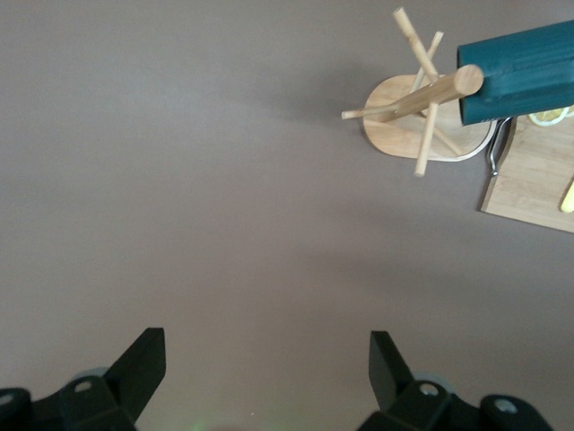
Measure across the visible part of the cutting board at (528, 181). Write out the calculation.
Physical size ≈ 16.6 cm
Opposite edges: (527, 222), (531, 122)
Apparent size = √((531 - 527)² + (222 - 122)²) = 100 px
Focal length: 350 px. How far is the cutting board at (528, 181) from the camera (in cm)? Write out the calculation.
Distance from the camera = focal length × physical size / apparent size = 350 × 16.6 / 100 = 58.1 cm
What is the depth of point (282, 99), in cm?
57.5
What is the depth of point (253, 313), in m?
0.65
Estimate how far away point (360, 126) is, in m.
0.58
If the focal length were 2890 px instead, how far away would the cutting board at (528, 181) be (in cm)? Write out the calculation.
Distance from the camera = focal length × physical size / apparent size = 2890 × 16.6 / 100 = 479.7 cm
